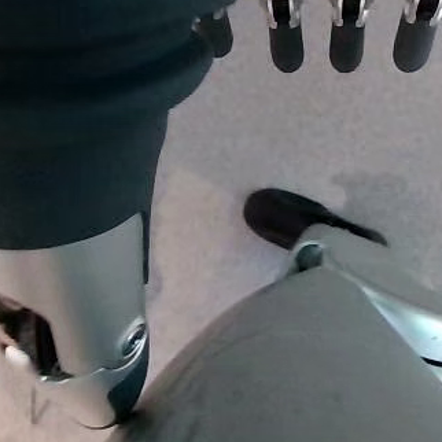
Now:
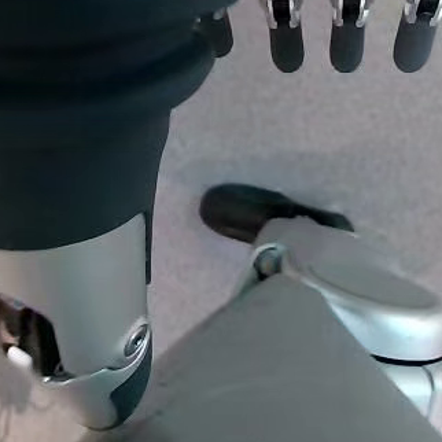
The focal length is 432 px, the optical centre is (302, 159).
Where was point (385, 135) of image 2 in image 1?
[429, 159]
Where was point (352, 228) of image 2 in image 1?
[388, 245]
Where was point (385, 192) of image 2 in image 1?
[423, 215]
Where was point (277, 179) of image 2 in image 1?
[320, 188]
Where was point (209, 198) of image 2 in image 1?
[253, 199]
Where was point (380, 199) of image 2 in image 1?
[419, 221]
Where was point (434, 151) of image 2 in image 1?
out of view
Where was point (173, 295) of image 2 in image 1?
[207, 288]
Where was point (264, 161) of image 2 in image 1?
[309, 170]
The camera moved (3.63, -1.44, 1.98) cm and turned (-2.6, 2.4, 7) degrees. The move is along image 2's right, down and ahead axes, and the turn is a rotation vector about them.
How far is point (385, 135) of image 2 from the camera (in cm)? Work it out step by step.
In image 1: (429, 159)
Lens distortion: small
Without the rotation = (429, 159) rotated by (2.6, -2.4, -7) degrees = (408, 125)
Parallax in x = 408 − 385 = 23 px
Pixels from centre = 408 − 302 = 106 px
Depth = (focal length × move right − pixels from centre × move ahead) / parallax = (432 × 3.63 − 106 × 1.98) / 23 = (1568.16 − 209.88) / 23 = 1358.28 / 23 = 59.1 cm
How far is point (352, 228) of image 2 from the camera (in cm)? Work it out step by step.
In image 1: (388, 245)
Lens distortion: small
Without the rotation = (388, 245) rotated by (2.6, -2.4, -7) degrees = (377, 214)
Parallax in x = 377 − 352 = 25 px
Pixels from centre = 377 − 302 = 75 px
Depth = (focal length × move right − pixels from centre × move ahead) / parallax = (432 × 3.63 − 75 × 1.98) / 25 = (1568.16 − 148.5) / 25 = 1419.66 / 25 = 56.8 cm
